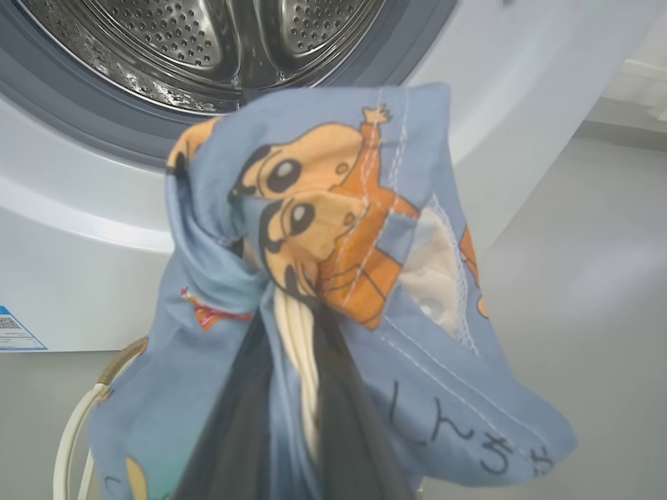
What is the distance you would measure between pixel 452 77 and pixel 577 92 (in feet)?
0.285

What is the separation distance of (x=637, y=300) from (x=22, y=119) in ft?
2.970

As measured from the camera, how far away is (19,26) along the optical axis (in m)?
0.206

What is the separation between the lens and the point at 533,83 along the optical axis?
0.229 metres

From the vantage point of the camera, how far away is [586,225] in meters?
0.792

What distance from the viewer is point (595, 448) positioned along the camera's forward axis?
46.2 centimetres

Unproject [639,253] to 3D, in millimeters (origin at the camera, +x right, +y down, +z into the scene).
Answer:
(647, 8, 755)

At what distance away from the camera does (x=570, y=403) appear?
499mm

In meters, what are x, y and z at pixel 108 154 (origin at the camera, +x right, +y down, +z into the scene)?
(-0.164, -0.070, 0.232)

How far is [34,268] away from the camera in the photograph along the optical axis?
0.893 feet

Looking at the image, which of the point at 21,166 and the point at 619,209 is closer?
the point at 21,166

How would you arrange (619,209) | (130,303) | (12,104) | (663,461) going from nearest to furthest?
(12,104)
(130,303)
(663,461)
(619,209)

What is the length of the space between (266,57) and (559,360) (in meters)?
0.646

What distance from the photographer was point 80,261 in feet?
0.911

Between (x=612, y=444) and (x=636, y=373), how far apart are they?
14.2cm

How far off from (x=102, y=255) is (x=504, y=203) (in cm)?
36.0

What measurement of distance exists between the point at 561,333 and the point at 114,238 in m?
0.642

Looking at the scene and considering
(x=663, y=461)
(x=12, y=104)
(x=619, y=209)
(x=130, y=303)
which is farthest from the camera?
(x=619, y=209)

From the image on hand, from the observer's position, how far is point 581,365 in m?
0.540

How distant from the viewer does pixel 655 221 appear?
33.79 inches

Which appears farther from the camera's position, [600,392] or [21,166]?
[600,392]

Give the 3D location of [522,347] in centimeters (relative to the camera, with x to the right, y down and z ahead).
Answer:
(28.7, 14.9, 54.4)

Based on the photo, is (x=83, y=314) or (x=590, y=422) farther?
(x=590, y=422)
